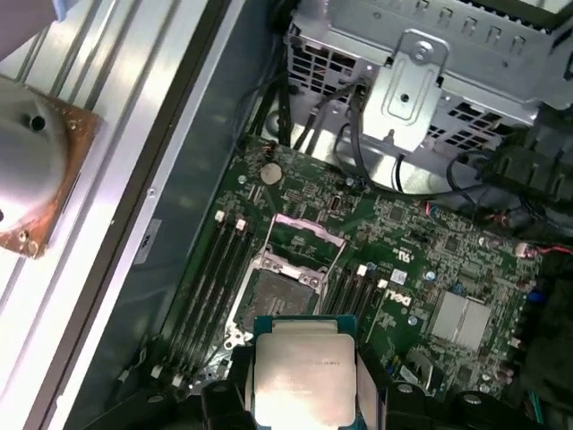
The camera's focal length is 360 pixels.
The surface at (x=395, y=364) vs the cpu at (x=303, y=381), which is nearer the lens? cpu at (x=303, y=381)
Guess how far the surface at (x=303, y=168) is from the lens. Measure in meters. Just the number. 0.336
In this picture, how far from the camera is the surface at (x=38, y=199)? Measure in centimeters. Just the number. 33.2
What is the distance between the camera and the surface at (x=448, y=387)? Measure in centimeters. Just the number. 32.0
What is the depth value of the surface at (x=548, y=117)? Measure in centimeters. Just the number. 25.6
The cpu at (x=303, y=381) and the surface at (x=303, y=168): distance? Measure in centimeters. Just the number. 22.1
